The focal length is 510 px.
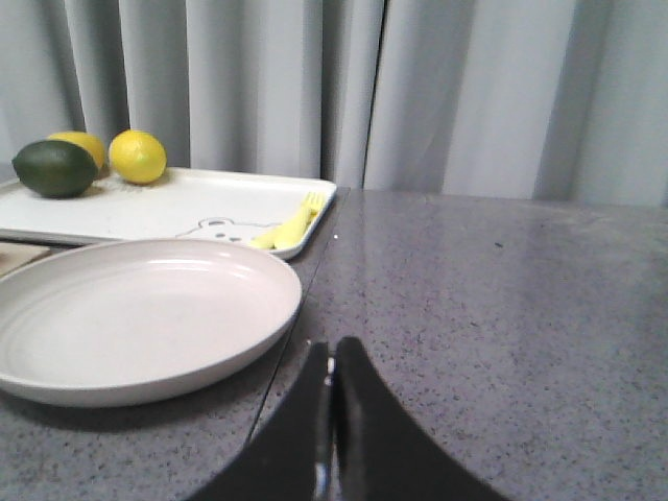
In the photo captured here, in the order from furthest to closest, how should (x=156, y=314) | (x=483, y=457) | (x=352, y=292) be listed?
(x=352, y=292) > (x=156, y=314) > (x=483, y=457)

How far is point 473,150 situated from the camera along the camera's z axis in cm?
69.3

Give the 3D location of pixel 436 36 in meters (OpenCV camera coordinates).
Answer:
(0.132, -0.252, 0.643)

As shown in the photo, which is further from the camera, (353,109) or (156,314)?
(353,109)

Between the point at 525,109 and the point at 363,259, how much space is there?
34.0cm

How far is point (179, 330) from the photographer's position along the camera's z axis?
33.0 centimetres

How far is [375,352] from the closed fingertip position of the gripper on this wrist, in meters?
0.207

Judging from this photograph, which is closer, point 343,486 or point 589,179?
point 343,486

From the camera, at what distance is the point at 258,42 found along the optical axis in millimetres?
682

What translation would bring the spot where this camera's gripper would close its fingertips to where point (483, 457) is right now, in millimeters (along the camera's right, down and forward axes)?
(67, 69, 122)

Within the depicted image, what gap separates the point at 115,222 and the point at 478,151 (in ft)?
1.510

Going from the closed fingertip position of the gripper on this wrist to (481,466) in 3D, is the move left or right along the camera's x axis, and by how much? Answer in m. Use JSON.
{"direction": "right", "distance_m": 0.065}

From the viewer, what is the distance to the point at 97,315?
345mm

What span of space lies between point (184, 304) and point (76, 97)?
1.741 ft

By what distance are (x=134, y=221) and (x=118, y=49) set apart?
34.2 cm

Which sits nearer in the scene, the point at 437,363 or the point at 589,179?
the point at 437,363

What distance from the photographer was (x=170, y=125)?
2.509 feet

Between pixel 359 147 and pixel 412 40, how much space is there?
0.487 ft

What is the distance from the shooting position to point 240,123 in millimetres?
735

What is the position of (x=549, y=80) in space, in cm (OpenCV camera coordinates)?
(26.6, -19.1, 62.9)

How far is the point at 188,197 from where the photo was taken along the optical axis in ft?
2.037

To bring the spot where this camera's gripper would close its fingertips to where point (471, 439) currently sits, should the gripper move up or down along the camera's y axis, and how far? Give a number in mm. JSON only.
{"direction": "down", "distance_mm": 65}

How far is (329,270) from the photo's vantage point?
0.435 meters

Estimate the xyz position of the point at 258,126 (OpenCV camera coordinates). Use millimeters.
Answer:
(-102, -157, 724)

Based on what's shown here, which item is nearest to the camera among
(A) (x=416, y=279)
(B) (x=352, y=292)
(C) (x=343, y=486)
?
(C) (x=343, y=486)

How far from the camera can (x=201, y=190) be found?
2.144 feet

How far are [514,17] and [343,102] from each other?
0.226 m
